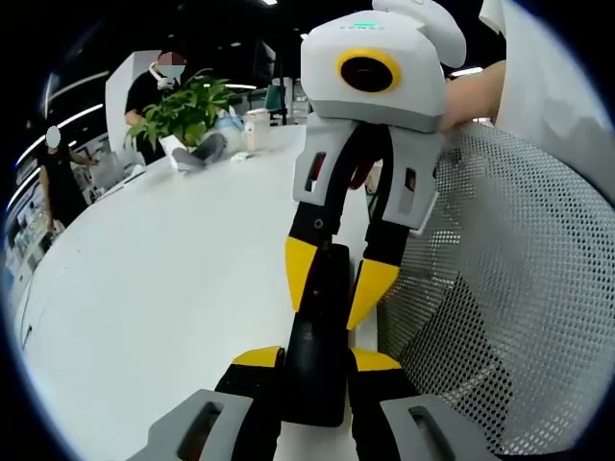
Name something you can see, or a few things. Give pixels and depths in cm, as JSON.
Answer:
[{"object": "potted plant", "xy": [183, 110], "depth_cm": 38.2}, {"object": "slim black remote control", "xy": [315, 331], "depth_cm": 11.5}, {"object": "white table", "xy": [163, 288], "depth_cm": 16.1}, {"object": "cup", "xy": [256, 130], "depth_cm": 49.6}]

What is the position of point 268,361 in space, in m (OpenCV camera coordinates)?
(-0.025, 0.056, 0.087)

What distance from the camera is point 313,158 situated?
110 mm

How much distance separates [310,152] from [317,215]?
0.039 metres

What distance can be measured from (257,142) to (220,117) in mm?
174

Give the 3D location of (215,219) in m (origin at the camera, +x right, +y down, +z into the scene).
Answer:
(-0.145, -0.041, 0.259)

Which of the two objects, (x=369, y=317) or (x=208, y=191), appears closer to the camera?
(x=369, y=317)

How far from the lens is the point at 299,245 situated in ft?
0.374

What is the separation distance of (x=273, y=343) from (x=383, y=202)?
11.6 centimetres

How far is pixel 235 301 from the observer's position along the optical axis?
157 mm

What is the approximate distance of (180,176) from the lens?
0.458 metres

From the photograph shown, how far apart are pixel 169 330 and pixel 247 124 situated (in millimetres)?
565

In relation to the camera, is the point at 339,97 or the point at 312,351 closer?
the point at 339,97

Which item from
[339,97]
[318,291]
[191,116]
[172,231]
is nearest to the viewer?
[339,97]

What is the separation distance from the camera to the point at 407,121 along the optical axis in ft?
0.273

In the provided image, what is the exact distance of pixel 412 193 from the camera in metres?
0.096

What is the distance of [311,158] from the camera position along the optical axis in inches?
4.33

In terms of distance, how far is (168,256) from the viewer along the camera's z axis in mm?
199
